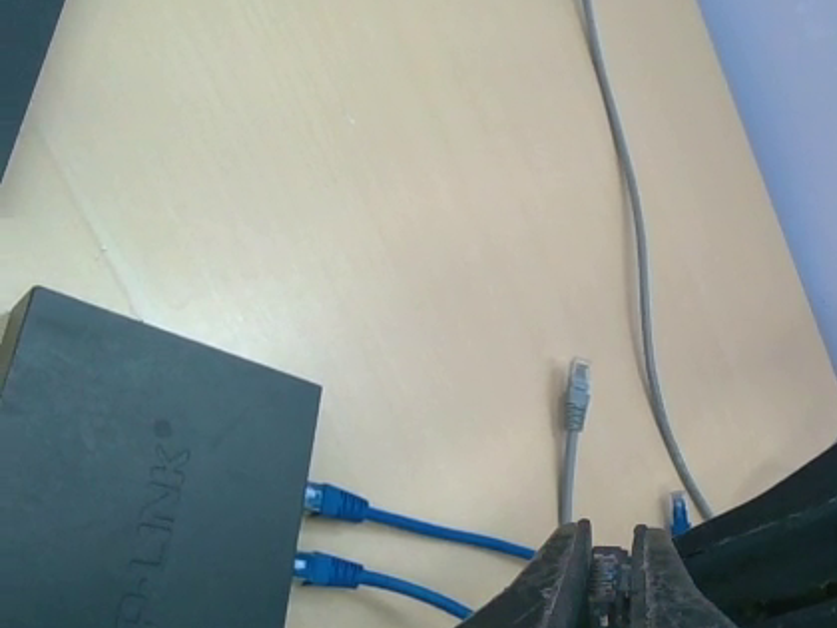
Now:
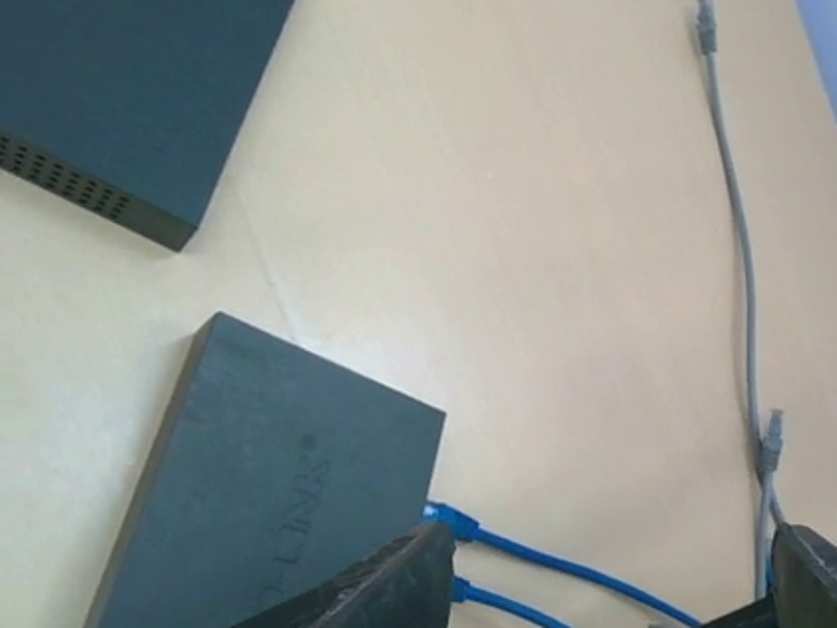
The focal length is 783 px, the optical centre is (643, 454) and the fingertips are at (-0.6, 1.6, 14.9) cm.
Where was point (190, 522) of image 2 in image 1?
[25, 529]
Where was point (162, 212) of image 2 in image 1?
out of view
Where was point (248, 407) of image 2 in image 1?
[83, 394]
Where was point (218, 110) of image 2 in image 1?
[13, 37]
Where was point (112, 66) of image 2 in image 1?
out of view
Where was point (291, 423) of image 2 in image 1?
[139, 409]
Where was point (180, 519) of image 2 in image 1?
[11, 526]
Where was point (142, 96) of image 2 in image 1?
out of view
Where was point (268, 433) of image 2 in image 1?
[111, 422]
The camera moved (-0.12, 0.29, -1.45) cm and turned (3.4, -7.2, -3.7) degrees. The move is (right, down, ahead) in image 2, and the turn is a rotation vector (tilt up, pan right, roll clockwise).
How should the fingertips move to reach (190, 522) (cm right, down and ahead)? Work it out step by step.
Match in image 1: (25, 529)
Lens distortion: too large to triangulate
Depth ≈ 26.0 cm
Right of the camera ≈ -15.2 cm
Down from the camera ≈ 2.3 cm
From the fingertips = (right, down, depth) − fingertips = (-15.2, 2.3, 26.0) − (-0.6, 1.6, 14.9) = (-14.6, 0.7, 11.1) cm
Is that point where the fingertips would close? no
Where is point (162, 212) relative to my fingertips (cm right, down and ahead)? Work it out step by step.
Match in image 1: out of view, so can't triangulate
Depth ≈ 27.4 cm
Right of the camera ≈ -17.1 cm
Down from the camera ≈ -8.6 cm
From the fingertips = (right, down, depth) − fingertips = (-17.1, -8.6, 27.4) − (-0.6, 1.6, 14.9) = (-16.5, -10.2, 12.5) cm
Is that point where the fingertips would close? no
